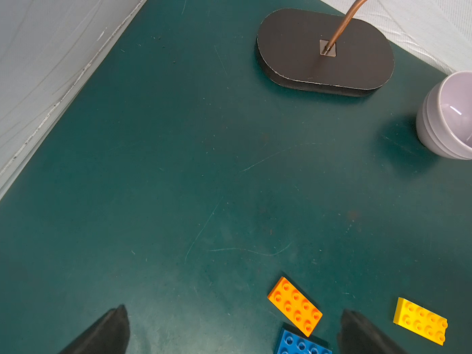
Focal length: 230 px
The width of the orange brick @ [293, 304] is 3.2 centimeters.
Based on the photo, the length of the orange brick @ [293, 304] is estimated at 6.8 centimeters.
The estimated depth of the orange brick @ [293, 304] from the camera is 28.5 centimeters.
